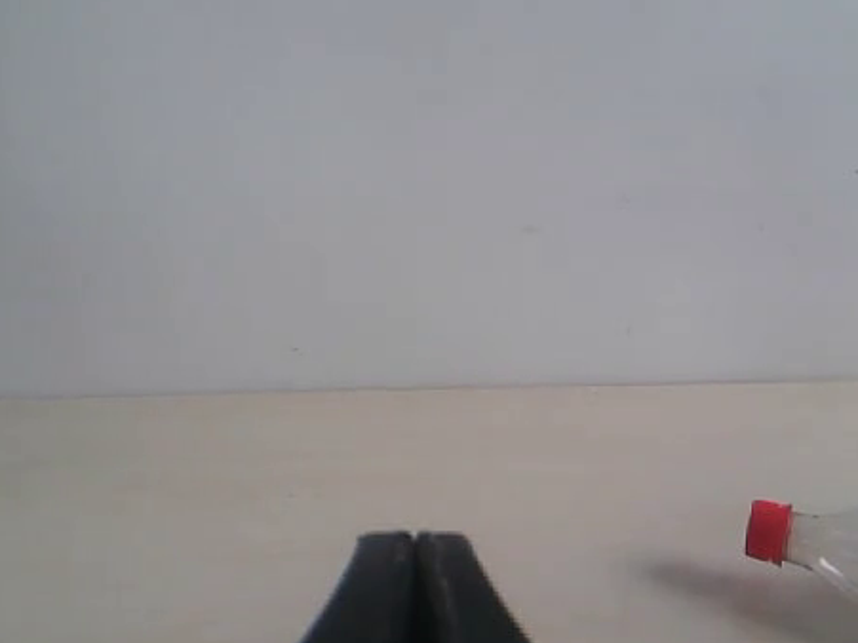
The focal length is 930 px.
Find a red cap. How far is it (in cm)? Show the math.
Position in the image: (769, 522)
Edges: (762, 559), (773, 503)
Size in the image = sqrt((773 - 762)**2 + (559 - 503)**2) = 57 px
Actual size ~ 2.9 cm
Distance = focal length * actual size / size in the image = 930 * 2.9 / 57 = 47.3 cm
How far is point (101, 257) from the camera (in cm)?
65.4
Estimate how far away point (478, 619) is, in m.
0.09
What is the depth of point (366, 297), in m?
0.68
